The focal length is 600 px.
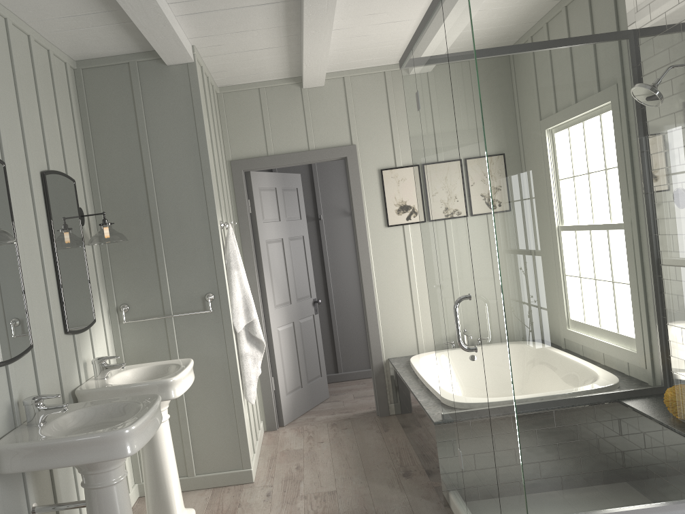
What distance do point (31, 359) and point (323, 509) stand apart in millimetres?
1761

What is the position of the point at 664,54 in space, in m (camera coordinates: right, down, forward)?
(1.02, -0.64, 2.00)

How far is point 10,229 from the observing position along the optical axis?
8.29 feet

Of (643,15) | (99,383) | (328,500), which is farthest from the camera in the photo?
(328,500)

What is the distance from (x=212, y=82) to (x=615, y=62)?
10.2 feet

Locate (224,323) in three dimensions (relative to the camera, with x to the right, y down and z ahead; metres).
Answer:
(-0.75, 0.42, 3.77)

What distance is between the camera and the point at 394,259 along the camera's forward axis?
192 inches

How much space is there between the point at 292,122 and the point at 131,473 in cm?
282

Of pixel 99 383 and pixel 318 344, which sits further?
pixel 318 344

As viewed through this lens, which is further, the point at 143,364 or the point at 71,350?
the point at 143,364

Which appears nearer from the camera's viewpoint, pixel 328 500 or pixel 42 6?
pixel 42 6

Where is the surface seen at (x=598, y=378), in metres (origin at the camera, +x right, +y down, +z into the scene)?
(0.83, 0.40, 2.02)

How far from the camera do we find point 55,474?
2.65m

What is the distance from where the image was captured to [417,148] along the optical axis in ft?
9.86

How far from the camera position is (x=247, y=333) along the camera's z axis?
3.97 metres

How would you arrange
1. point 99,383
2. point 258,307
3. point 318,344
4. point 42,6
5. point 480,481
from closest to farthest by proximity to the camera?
point 480,481
point 42,6
point 99,383
point 258,307
point 318,344

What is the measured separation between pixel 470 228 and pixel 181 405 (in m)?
2.37

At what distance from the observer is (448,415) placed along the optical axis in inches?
121

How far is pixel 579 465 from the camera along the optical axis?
202cm

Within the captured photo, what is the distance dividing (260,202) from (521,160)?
319 centimetres

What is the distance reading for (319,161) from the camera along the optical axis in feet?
15.8

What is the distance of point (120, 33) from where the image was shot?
130 inches

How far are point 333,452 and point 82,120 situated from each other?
9.07 feet
